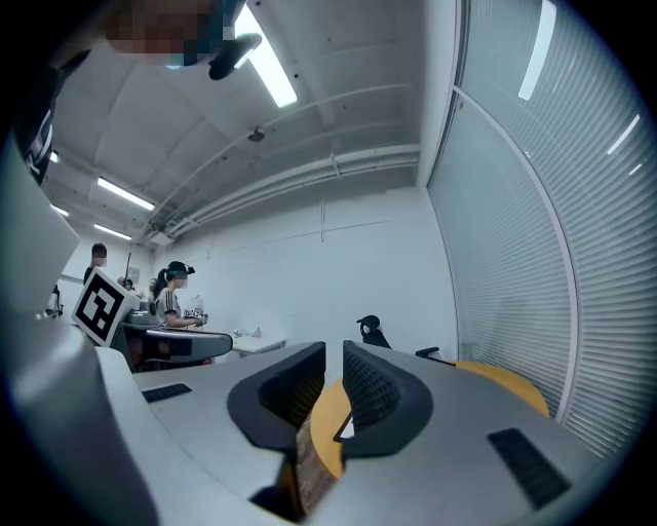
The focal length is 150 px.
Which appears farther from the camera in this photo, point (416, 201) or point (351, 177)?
point (351, 177)

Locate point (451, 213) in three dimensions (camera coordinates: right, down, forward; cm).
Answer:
(117.6, -48.5, 125.8)

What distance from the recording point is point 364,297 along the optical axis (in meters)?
1.869

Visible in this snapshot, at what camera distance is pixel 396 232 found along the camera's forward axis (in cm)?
195.3

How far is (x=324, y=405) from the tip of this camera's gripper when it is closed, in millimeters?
792

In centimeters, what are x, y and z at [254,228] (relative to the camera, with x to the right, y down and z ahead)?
(-142.2, -63.5, 267.6)

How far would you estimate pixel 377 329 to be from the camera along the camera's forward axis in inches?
67.48

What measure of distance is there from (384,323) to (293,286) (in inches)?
51.82

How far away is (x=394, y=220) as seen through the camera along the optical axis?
2001 millimetres

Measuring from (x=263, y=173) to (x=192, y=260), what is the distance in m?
2.751

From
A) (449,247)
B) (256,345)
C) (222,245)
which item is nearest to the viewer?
(449,247)

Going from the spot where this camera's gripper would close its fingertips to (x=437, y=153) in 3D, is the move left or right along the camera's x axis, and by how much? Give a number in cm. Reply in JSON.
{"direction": "right", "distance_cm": 106.9}

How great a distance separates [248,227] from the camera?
8.945ft

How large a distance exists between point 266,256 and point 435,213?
249.1 cm

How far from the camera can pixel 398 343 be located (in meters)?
1.623

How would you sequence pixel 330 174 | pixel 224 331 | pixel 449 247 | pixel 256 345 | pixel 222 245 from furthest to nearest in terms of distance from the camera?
pixel 222 245, pixel 224 331, pixel 330 174, pixel 256 345, pixel 449 247

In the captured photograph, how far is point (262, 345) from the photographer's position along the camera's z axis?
5.444ft

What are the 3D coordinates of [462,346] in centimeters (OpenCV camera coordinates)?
(128.9, 82.3, 113.8)

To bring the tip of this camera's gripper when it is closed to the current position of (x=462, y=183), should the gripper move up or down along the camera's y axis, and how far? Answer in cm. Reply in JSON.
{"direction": "up", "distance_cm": 70.6}

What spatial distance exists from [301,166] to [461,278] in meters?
2.253

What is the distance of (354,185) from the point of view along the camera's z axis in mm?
2314

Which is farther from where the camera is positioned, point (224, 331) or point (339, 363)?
point (224, 331)

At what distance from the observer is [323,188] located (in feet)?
8.079

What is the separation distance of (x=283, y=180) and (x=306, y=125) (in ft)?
3.507

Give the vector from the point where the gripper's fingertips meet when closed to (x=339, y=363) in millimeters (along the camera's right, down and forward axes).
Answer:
(113, 1206, 1642)

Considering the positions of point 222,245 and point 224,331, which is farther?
point 222,245

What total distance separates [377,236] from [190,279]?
4157 millimetres
